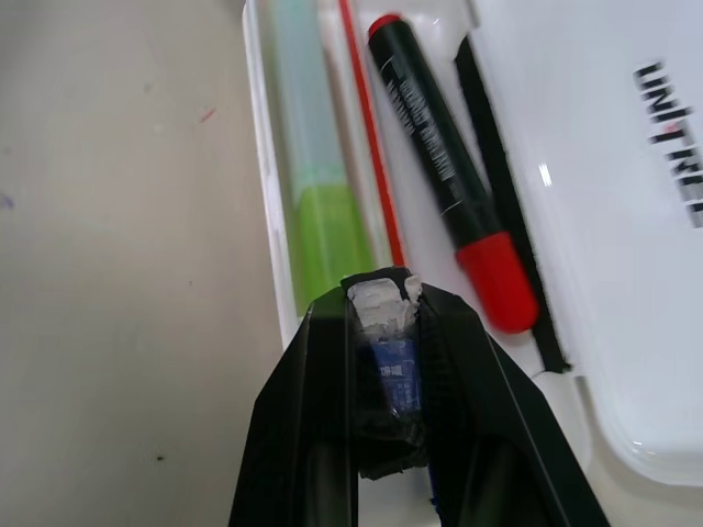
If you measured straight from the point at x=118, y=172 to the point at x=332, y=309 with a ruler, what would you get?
11.5 cm.
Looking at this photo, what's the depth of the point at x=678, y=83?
13.3 cm.
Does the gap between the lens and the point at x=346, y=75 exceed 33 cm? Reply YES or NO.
NO.
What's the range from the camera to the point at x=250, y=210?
15.9 cm.
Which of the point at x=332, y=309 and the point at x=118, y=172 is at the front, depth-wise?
The point at x=332, y=309.
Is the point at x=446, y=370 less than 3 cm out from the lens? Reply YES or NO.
NO.
